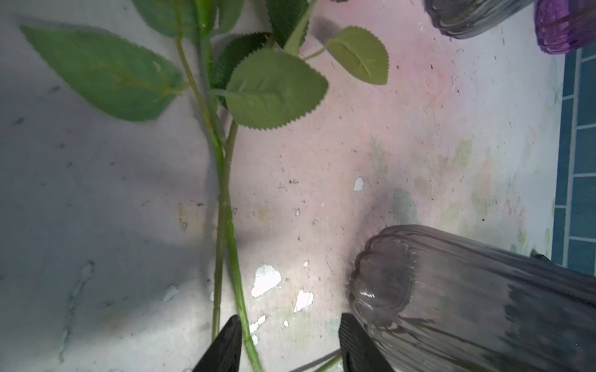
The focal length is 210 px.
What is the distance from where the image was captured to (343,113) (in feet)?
0.526

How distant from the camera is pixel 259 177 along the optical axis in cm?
13.3

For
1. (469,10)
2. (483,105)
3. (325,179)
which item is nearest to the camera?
(325,179)

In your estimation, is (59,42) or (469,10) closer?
(59,42)

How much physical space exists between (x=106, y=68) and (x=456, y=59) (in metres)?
0.308

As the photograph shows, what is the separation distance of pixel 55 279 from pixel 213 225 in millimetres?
69

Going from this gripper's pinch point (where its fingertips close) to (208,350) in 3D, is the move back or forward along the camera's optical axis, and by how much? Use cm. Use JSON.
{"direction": "back", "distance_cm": 2.3}

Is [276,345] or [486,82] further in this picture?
[486,82]

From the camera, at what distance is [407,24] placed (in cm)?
18.7

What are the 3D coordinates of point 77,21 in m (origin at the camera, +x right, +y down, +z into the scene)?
(-0.092, -0.074, 0.091)

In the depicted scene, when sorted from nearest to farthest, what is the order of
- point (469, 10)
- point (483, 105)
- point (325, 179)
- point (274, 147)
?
point (274, 147), point (325, 179), point (469, 10), point (483, 105)

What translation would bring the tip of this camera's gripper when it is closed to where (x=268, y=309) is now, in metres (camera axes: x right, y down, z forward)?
(-0.014, 0.016, 0.046)

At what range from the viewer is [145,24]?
10.1 cm

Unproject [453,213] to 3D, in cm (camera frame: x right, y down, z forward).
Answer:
(19.0, 1.1, 24.2)

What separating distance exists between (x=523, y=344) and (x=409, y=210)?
12.3 centimetres

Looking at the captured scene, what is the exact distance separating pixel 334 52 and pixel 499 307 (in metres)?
0.171

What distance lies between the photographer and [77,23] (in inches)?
3.59

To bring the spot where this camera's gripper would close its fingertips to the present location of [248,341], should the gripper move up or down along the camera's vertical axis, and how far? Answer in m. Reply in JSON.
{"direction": "down", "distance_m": 0.032}

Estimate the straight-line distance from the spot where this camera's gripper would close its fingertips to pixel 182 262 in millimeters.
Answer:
65

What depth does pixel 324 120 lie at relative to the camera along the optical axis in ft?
0.501

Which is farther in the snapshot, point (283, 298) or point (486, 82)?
point (486, 82)

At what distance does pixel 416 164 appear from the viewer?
205 millimetres

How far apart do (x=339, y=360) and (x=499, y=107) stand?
35.7 centimetres

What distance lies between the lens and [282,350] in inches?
5.80

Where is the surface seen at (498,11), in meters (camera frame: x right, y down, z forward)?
(0.179, -0.155, 0.181)

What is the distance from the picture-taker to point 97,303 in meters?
0.099

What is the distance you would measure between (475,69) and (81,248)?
38.6cm
